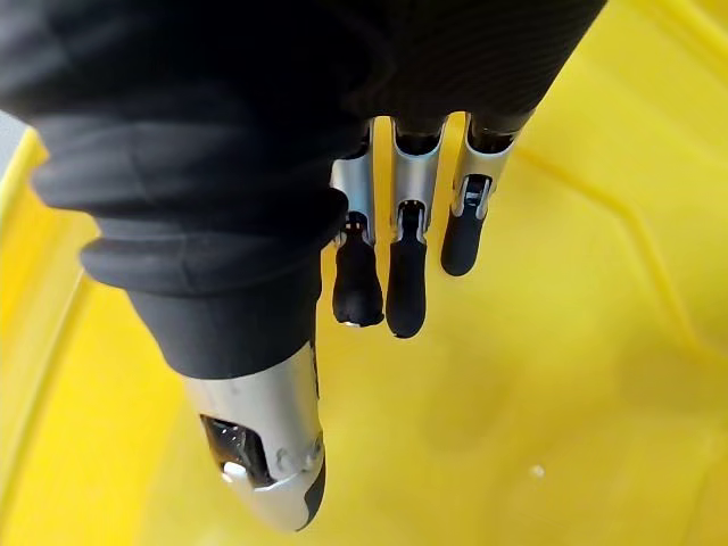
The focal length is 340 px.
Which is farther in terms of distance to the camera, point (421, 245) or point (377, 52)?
point (421, 245)

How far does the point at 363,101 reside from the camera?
2.26 inches

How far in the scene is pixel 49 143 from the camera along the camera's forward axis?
4.6 cm

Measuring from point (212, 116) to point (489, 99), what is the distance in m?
0.060

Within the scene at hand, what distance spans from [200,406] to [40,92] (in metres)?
0.051

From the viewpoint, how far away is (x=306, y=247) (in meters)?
0.054

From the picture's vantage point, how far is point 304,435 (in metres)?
0.070

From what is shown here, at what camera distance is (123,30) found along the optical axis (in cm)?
3.5

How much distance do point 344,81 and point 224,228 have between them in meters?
0.028

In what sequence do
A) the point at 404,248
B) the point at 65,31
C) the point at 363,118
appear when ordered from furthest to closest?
1. the point at 404,248
2. the point at 363,118
3. the point at 65,31

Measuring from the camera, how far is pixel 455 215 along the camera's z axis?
12.9cm

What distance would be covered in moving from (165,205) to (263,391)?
0.035m

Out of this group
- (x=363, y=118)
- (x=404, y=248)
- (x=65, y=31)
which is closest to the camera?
(x=65, y=31)

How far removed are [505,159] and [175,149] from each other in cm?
11.2

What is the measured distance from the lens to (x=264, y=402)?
0.062 meters

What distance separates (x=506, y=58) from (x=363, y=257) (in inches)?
2.63

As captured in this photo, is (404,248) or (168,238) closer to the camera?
(168,238)

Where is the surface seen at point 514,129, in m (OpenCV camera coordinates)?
(0.048, -0.047, 0.103)

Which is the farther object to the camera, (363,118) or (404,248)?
(404,248)

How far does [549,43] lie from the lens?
6.2 cm

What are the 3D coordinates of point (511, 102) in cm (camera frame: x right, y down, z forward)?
(3.5, -4.1, 7.7)

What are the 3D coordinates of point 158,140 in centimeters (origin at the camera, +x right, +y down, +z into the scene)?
(-2.4, -1.8, 4.2)

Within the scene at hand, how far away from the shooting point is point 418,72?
0.062 metres
